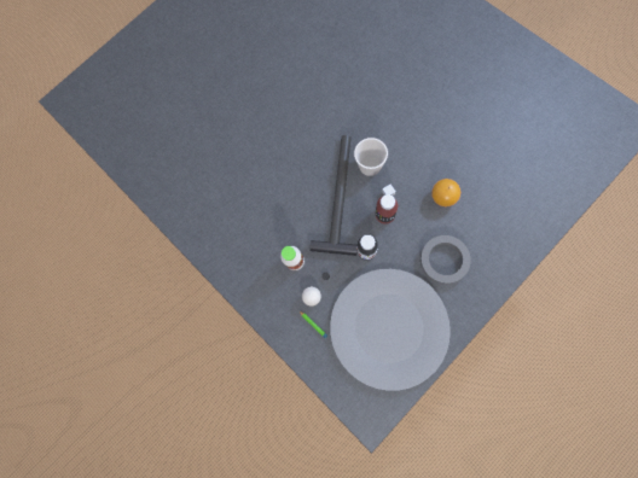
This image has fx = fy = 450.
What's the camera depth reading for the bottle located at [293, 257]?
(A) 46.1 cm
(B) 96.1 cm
B
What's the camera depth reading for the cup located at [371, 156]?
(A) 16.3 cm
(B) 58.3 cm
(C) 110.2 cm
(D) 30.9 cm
C
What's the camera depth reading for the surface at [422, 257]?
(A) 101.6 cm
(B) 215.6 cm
A
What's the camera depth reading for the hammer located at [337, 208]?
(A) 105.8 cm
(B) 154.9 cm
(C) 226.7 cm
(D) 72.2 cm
A
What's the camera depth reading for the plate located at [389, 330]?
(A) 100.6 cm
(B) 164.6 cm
A
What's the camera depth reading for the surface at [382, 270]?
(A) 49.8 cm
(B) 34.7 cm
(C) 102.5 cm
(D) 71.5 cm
C
